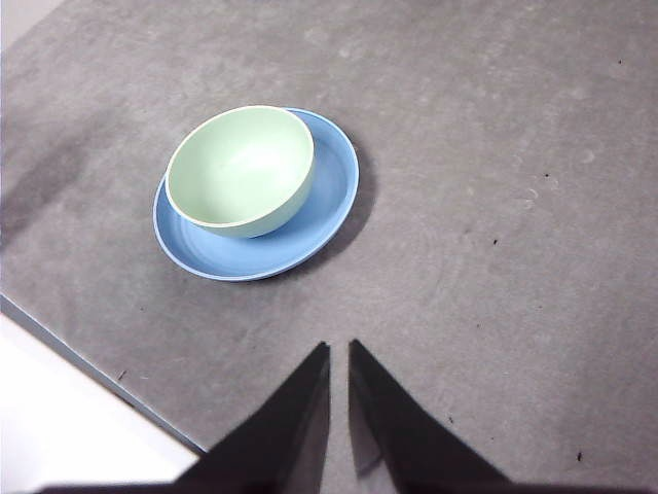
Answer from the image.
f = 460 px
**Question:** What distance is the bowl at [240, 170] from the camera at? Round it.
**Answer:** ~46 cm

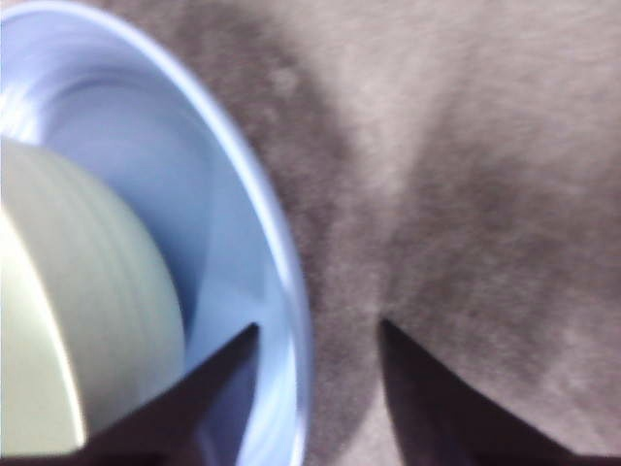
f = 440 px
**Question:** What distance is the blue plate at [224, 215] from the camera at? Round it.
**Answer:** ~13 cm

